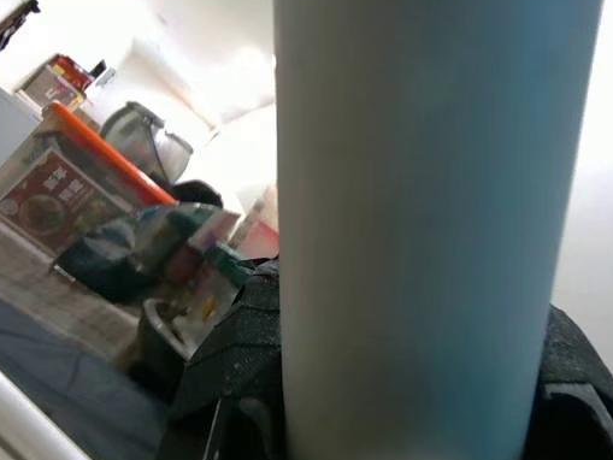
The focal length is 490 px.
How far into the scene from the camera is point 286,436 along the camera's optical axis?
6.3 cm

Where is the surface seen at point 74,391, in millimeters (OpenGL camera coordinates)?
(-320, -224, -710)

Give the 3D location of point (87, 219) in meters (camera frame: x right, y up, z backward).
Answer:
(-0.504, 0.024, -1.175)

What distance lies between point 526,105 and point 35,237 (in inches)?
50.07

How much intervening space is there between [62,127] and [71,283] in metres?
0.357

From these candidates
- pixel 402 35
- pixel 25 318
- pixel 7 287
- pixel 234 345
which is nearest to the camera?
pixel 402 35

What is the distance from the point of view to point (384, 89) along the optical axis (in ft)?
0.164

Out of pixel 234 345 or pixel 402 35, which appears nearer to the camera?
pixel 402 35

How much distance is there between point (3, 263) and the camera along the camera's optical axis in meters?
1.101

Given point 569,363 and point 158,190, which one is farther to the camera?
point 158,190

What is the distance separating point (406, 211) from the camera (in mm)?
53

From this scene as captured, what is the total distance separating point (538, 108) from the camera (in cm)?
5.0

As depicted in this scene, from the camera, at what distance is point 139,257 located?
1.214 m

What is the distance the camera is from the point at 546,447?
0.202 feet

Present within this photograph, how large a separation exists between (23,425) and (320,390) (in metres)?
0.507

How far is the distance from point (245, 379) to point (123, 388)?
0.844 meters

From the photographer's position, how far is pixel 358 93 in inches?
2.01

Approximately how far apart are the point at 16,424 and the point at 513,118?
536 millimetres

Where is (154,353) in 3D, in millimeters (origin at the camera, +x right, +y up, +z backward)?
(-282, -231, -950)

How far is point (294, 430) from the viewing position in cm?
6.2

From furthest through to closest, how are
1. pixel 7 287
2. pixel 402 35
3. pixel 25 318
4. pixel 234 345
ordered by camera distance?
pixel 7 287 > pixel 25 318 > pixel 234 345 > pixel 402 35

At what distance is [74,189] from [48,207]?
6.6 centimetres

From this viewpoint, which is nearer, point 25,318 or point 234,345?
point 234,345
